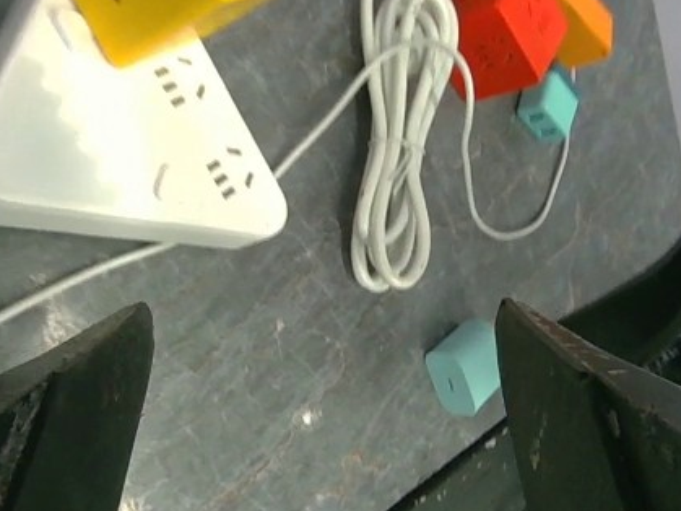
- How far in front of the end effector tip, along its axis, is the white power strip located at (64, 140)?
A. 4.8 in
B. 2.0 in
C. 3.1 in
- C.
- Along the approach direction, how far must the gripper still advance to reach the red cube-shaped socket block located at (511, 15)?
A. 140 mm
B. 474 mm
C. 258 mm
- C.
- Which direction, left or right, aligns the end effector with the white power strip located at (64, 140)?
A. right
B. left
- B.
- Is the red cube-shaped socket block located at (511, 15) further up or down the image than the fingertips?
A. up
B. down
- A.
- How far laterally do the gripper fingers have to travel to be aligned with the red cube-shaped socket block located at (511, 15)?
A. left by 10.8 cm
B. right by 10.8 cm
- B.
